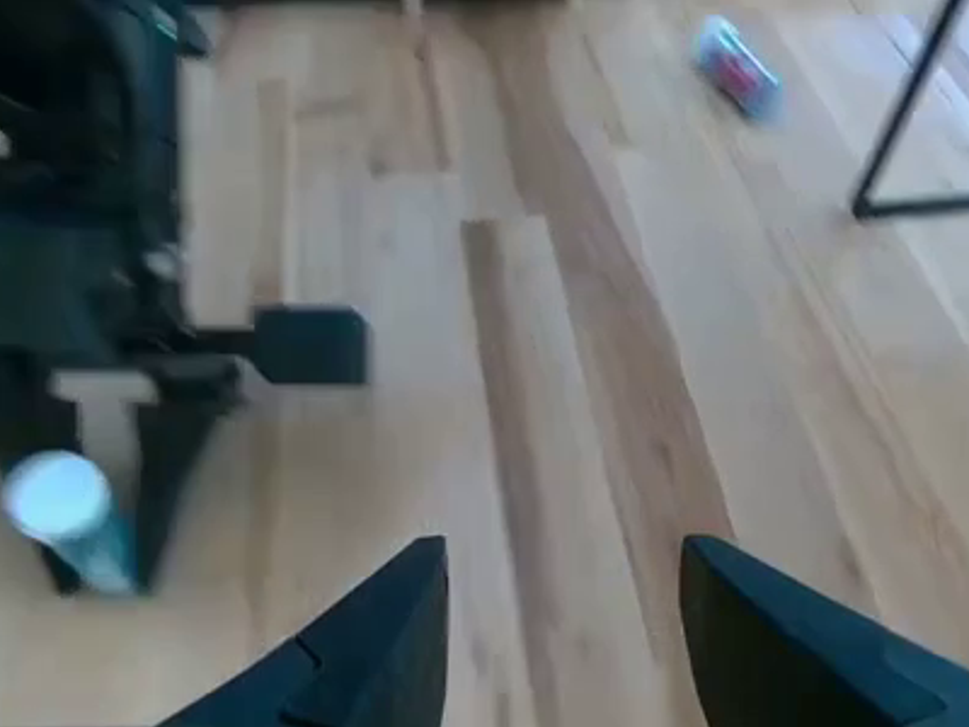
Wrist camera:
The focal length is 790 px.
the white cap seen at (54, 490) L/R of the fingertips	left
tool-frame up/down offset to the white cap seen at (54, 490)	41 millimeters down
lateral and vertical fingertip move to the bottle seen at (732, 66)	121 millimeters to the right, 95 millimeters up
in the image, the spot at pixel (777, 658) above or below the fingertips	below
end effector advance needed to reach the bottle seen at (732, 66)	402 millimeters
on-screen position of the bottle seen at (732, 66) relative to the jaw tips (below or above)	above
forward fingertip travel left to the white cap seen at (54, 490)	113 millimeters
